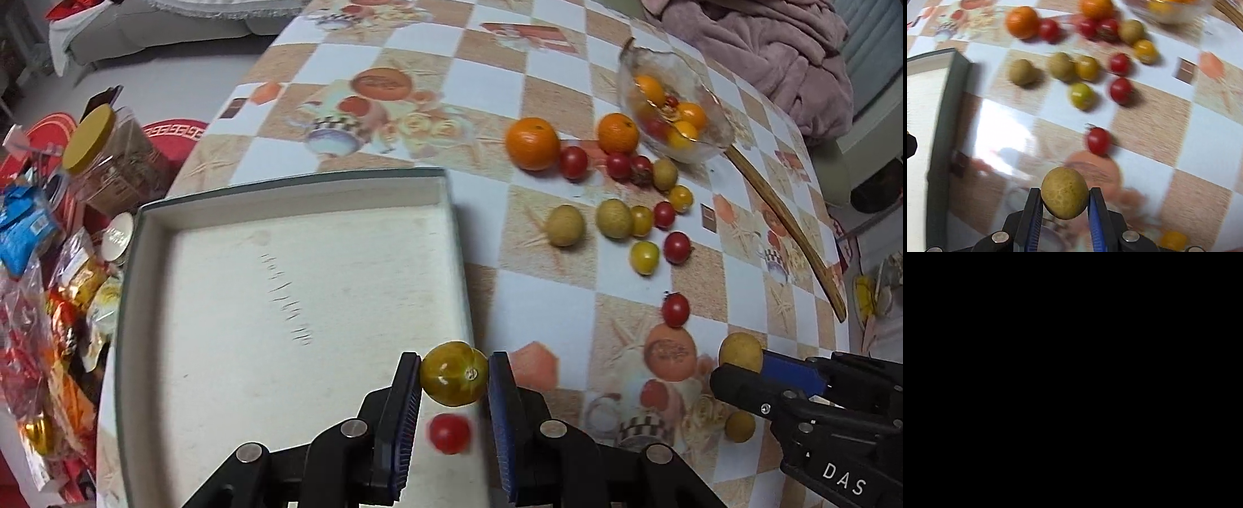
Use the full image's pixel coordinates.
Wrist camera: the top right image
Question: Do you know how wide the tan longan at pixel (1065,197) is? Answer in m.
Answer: about 0.024 m

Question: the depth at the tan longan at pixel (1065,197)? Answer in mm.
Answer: about 106 mm

